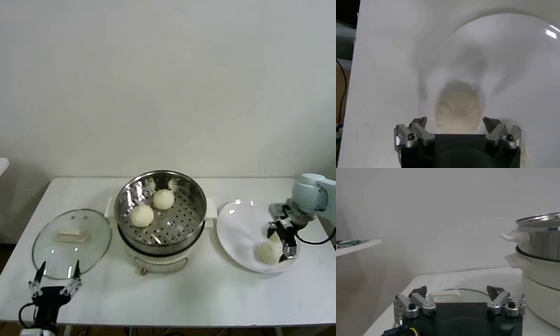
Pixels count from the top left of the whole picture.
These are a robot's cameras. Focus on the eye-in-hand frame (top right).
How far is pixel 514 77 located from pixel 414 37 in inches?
7.98

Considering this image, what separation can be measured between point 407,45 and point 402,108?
119mm

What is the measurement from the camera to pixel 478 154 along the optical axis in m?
0.13

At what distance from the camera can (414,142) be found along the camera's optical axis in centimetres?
13.9

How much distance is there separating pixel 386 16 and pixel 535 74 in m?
0.30

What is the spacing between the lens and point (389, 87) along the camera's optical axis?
284mm

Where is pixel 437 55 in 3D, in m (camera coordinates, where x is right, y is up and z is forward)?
(-0.018, 0.050, 0.259)

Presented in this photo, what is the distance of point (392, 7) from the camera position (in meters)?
0.28

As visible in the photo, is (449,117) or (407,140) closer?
(407,140)

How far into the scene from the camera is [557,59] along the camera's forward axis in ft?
0.87

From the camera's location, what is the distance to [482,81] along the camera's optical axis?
0.28 m

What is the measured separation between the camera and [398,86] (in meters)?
0.28

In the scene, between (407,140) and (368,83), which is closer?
(407,140)

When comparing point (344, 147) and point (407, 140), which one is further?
point (344, 147)

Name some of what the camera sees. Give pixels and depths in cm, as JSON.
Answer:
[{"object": "baozi", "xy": [457, 109], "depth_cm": 27.7}]

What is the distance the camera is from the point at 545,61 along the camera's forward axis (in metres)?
0.27

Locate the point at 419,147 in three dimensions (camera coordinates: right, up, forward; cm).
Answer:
(-2.7, -6.0, 14.1)

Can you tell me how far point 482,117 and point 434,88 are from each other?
105mm
